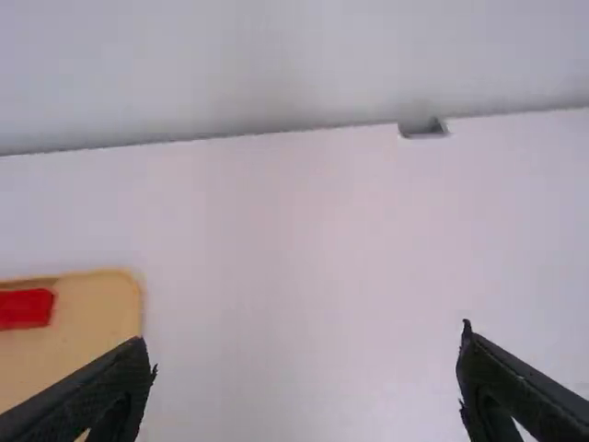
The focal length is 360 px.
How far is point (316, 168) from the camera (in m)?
0.446
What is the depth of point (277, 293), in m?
0.360
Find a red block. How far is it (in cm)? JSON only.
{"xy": [25, 308], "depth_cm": 32.2}
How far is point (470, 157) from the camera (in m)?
0.461
